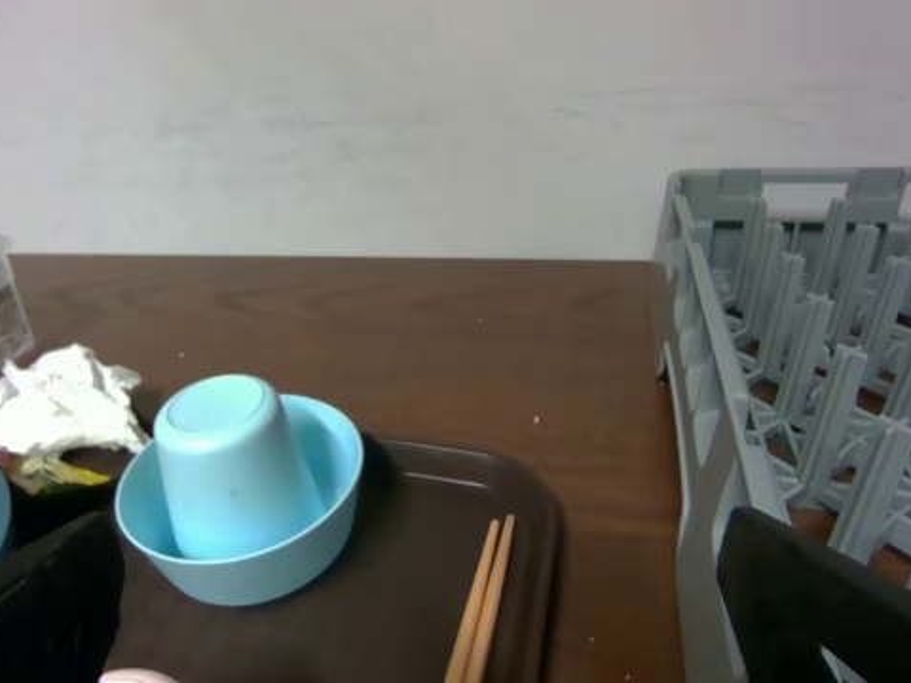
Query: Coming at the pale blue-white cup from the same side as the tissue: is that the left or right in the camera image?
[a] right
[b] left
Result: [b]
Query: Panning a tight window horizontally from the tissue toward the pale blue-white cup: is that a pan to the right or left?
[a] right
[b] left
Result: [a]
Query: If you ran a tape measure from the lens to each object, which of the pale blue-white cup or the tissue would give the larger reading?
[a] the pale blue-white cup
[b] the tissue
Result: [b]
